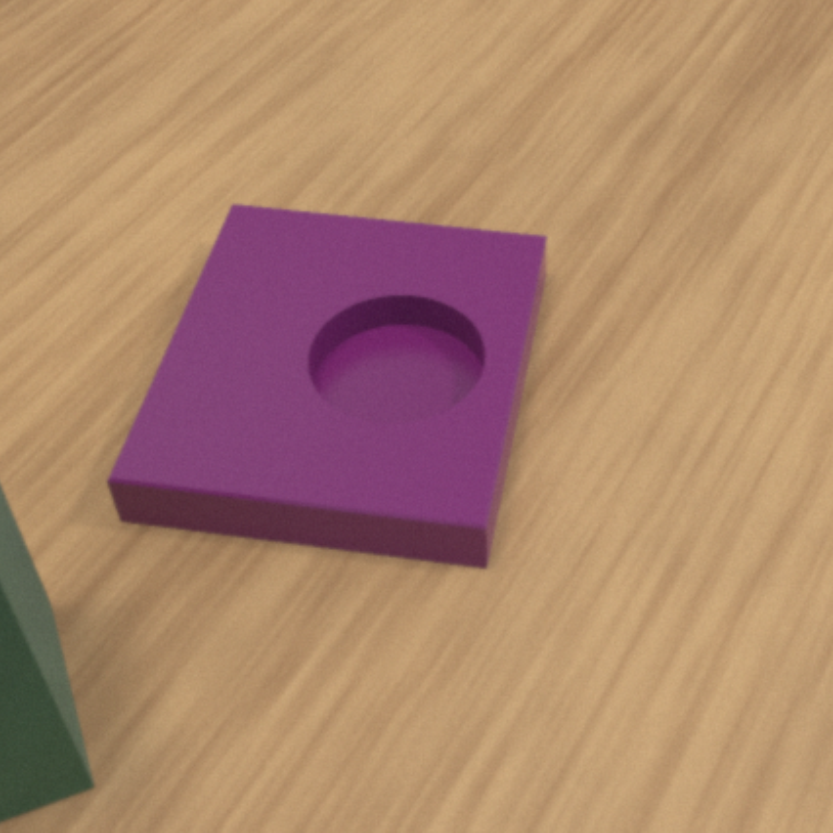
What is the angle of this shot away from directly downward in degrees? 41
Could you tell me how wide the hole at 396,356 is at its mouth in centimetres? 3
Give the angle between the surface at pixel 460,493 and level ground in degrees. 0
